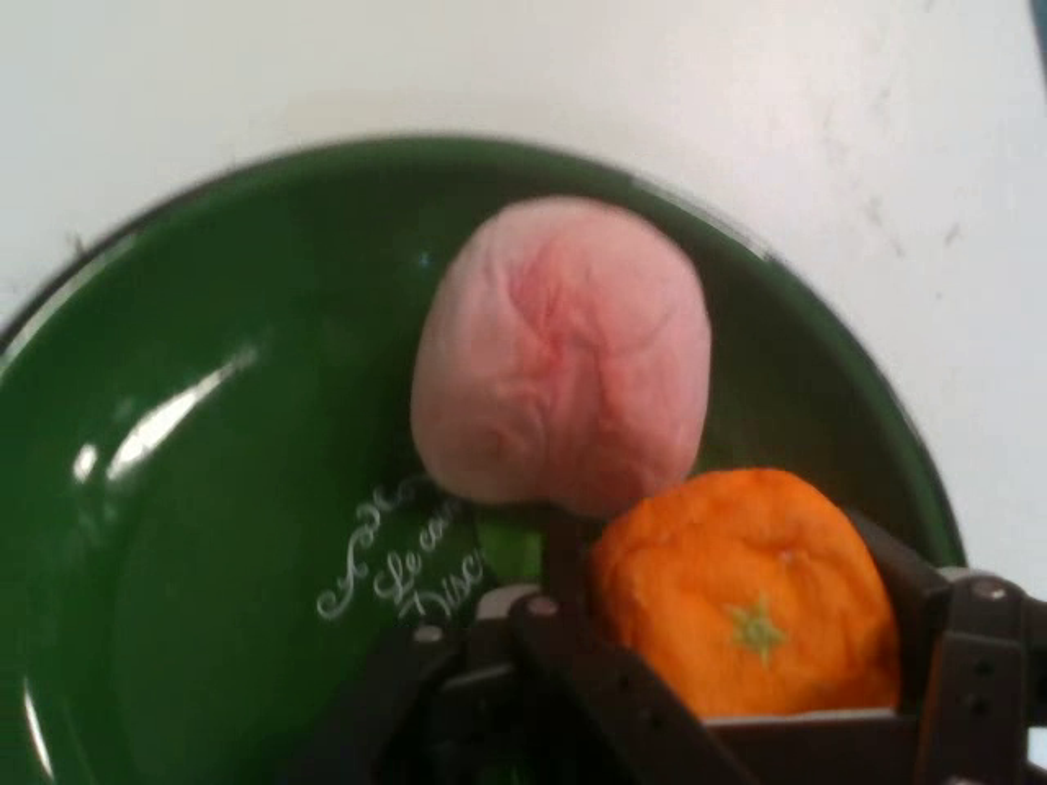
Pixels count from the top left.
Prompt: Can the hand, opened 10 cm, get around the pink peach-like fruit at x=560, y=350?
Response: yes

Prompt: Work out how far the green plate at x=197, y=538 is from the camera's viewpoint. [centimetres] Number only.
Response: 22.9

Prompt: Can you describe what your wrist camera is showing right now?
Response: I see a shiny green dish with white cursive lettering, resting on a white surface. A soft-looking, wrinkled pink object sits in it, next to an orange citrus-like fruit with a green star-shaped stem mark. My dark gripper fingers are on either side of the orange fruit.

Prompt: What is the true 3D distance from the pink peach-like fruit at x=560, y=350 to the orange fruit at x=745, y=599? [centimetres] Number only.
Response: 6.6

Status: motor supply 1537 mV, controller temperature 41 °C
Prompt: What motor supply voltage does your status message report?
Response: 1537 mV

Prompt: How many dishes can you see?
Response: Just one.

